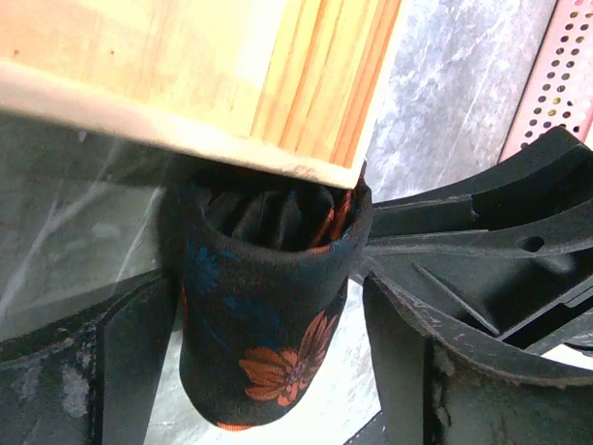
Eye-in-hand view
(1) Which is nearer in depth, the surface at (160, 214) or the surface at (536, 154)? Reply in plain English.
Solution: Should be the surface at (160, 214).
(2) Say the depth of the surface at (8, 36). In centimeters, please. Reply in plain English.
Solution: The camera is 8.8 cm from the surface at (8, 36).
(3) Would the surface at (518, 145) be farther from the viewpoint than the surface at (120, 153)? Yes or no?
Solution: Yes
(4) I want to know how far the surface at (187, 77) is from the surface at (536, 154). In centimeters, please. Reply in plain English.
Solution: Just about 16.5 cm.
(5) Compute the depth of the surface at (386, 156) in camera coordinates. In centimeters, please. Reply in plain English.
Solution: 26.7 cm, roughly.
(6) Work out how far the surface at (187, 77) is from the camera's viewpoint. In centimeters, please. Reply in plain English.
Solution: Roughly 12.7 cm.
